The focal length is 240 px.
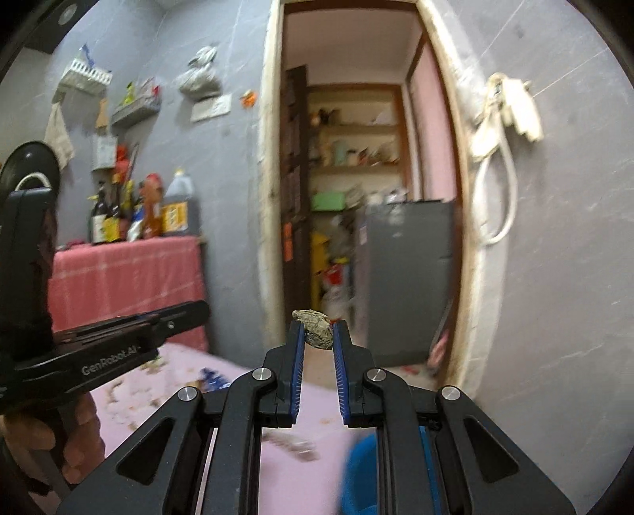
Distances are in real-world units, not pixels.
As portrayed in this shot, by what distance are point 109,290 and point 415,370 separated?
1.30 meters

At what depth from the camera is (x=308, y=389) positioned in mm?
390

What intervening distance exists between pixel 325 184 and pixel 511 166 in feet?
5.30

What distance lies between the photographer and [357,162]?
1.88 metres

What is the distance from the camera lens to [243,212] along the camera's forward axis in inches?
30.27

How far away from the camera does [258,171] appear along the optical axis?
29.40 inches

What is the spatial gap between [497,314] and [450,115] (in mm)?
762

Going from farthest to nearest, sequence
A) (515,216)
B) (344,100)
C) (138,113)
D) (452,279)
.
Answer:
(344,100), (452,279), (138,113), (515,216)

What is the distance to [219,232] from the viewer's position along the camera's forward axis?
786mm

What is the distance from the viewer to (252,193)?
0.76 m

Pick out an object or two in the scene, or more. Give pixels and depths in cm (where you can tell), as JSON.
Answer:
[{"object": "red-covered counter", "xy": [127, 277], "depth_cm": 43.4}, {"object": "blue bin", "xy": [361, 475]}]

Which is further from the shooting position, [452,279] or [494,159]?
[452,279]

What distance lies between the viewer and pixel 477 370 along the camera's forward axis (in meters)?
0.73

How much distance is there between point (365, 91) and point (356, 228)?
1.35 m

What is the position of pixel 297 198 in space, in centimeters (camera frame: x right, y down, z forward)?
(-10.7, -42.7, 153.8)

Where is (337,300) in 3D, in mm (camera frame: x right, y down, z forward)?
(159, 247, 1667)

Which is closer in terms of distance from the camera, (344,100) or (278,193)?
(278,193)

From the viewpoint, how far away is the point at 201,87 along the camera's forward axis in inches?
25.49
